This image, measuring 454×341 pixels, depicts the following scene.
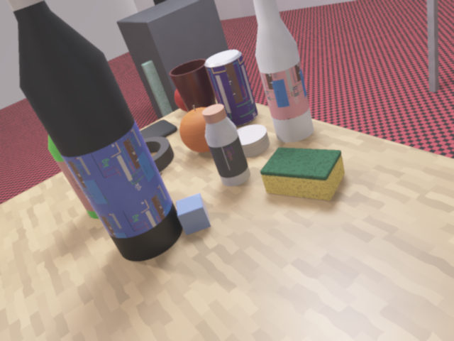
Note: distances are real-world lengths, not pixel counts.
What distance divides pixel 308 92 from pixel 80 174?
2.096 meters

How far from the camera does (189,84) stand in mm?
706

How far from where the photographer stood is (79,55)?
1.210ft

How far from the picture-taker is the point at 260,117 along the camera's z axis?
0.714 meters

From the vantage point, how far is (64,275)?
0.500 m

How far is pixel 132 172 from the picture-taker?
1.397 feet

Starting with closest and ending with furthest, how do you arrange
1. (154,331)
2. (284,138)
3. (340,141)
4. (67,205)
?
(154,331), (340,141), (284,138), (67,205)

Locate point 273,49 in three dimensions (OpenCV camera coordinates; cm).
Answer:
(6.3, -16.5, 53.5)

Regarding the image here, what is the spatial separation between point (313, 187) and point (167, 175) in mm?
262

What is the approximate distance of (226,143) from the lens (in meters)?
0.520

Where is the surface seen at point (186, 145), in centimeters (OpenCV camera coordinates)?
(-6.6, -4.1, 64.5)

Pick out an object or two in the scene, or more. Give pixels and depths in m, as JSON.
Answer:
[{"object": "cylinder", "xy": [254, 140], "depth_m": 0.599}, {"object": "sponge", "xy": [303, 172], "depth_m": 0.468}]

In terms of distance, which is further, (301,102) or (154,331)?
(301,102)

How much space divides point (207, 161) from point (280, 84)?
0.171m

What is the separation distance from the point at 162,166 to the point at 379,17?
307.8cm

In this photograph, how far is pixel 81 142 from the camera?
1.286 ft

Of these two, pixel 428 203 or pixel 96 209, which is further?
pixel 96 209

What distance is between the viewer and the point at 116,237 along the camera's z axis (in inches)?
18.33
